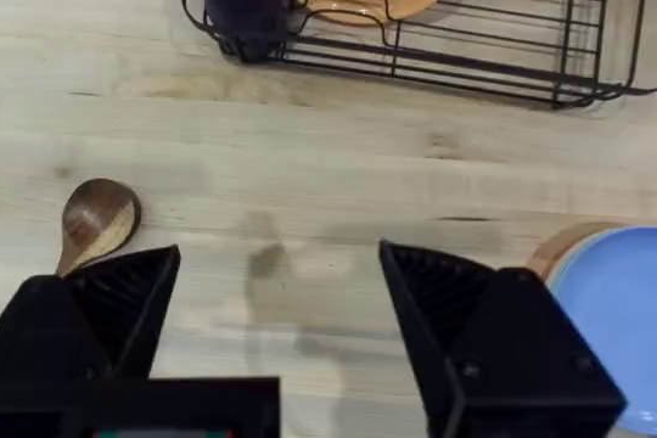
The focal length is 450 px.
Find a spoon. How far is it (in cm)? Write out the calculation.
Location: (96, 224)
Edge pixels: (62, 224), (134, 232)
Span in pixels = √((134 − 62)² + (232 − 224)²) = 72 px
Physical span ≈ 7.1 cm
Distance = focal length × physical span ÷ span in pixels = 450 × 7.1 ÷ 72 = 44.4 cm
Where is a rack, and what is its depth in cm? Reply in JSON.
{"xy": [462, 55], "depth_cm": 44.9}
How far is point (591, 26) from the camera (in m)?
0.443
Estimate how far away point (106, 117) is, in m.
0.458
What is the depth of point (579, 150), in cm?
43.3
